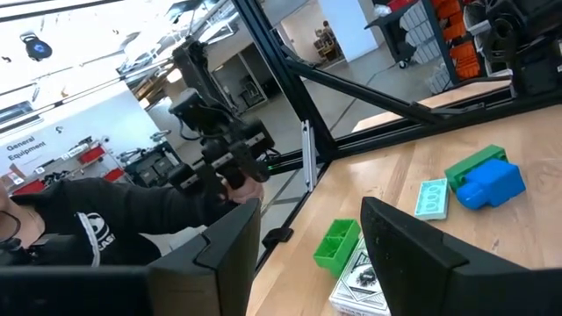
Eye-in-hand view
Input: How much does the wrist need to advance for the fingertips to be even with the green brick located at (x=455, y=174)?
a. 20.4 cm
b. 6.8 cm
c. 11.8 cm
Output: a
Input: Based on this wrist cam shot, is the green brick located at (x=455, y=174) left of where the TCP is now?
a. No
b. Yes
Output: a
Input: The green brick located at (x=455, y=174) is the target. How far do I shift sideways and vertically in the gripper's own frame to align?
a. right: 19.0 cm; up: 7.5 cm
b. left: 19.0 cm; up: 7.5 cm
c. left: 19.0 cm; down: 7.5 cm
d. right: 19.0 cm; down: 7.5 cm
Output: d
